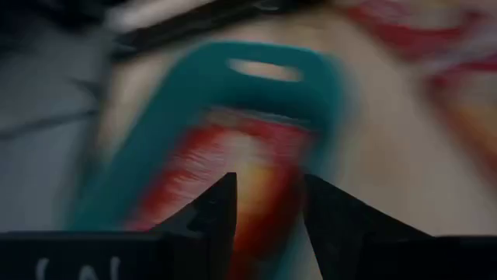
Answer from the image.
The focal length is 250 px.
- The spot at (194, 85) — left of the gripper or not? Answer yes or no.
= yes
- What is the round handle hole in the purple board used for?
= The board is teal, not purple, and its handle hole is an elongated slot.
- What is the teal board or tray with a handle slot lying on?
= It is lying on a light tan surface.
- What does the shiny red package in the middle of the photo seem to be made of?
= Plastic wrapping
- In gripper-forward terms, how far away is the spot at (194, 85) from the tips in cm? Just the number.
= 17.3
